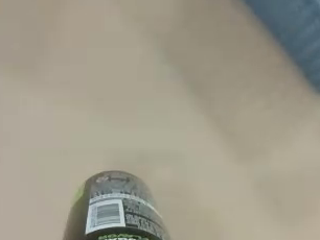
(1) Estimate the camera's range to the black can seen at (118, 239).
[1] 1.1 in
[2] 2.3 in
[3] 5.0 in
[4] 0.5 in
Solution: [3] 5.0 in
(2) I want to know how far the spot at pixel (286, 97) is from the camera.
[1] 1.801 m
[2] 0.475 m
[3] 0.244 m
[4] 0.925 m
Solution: [2] 0.475 m
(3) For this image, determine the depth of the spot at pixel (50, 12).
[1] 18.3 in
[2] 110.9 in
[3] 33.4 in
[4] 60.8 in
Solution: [1] 18.3 in
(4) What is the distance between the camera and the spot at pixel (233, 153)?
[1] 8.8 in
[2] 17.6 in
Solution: [2] 17.6 in
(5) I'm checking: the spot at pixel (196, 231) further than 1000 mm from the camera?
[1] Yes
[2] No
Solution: [2] No
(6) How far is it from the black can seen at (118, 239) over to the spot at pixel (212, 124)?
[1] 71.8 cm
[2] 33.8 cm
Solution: [2] 33.8 cm
